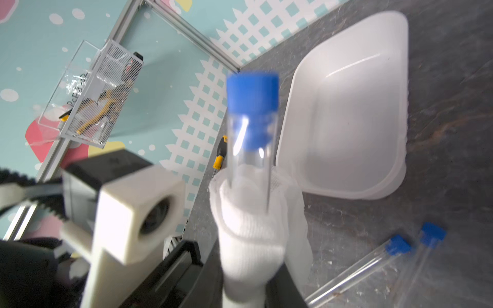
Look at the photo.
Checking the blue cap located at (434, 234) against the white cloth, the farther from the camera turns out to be the blue cap.
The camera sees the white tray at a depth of 27.8 centimeters.
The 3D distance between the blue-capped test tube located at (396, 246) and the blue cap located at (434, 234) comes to 3.5 centimeters.
